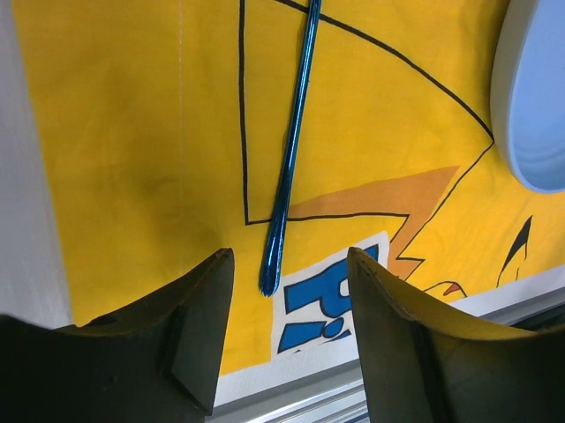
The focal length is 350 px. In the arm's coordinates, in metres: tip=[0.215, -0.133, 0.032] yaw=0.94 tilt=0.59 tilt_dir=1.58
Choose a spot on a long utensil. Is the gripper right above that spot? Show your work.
Long utensil: pixel (291, 150)
Spot straight below the gripper: (271, 236)
Error right in the picture ≈ 0.010 m
Error up in the picture ≈ 0.041 m
Picture right, in the arm's axes = (cos(yaw), sin(yaw)) = (cos(0.94), sin(0.94)) = (0.590, 0.808)
Picture up, in the arm's axes = (-sin(yaw), cos(yaw)) = (-0.808, 0.590)
Move = error right * picture right + error up * picture up = 0.010 * (0.590, 0.808) + 0.041 * (-0.808, 0.590) = (-0.027, 0.032) m
New position = tip + move = (0.215, -0.133) + (-0.027, 0.032) = (0.188, -0.101) m
Length of the move = sqrt((-0.027)^2 + 0.032^2) = 0.042 m
Lined up (within 0.02 m)? 0.042 >= 0.02, so no
